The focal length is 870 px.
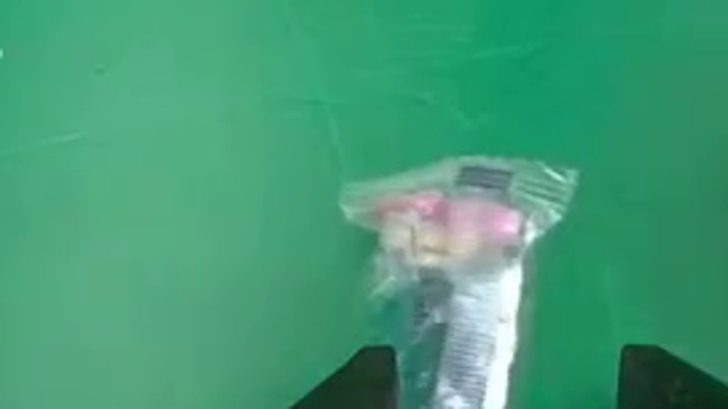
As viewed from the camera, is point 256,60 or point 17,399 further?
point 256,60

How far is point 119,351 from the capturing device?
0.14m

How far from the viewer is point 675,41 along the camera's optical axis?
0.563 ft

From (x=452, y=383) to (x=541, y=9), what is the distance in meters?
0.08

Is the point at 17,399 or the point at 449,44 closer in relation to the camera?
the point at 17,399

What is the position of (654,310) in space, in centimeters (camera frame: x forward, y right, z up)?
(15.2, 5.2, -1.9)

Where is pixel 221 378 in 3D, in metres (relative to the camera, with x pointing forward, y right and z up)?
(0.141, -0.023, -0.028)

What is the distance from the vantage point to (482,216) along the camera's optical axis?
0.15 metres

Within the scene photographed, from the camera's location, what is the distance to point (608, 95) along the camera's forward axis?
0.545ft

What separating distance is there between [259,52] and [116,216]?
39mm

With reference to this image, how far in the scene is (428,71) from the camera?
0.537 feet

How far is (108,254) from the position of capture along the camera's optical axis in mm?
147

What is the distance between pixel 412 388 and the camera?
14.1 centimetres

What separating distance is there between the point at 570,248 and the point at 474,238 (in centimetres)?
1.9

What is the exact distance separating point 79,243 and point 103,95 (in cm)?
2.7

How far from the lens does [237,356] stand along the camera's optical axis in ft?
0.47

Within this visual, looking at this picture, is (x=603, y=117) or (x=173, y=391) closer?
(x=173, y=391)
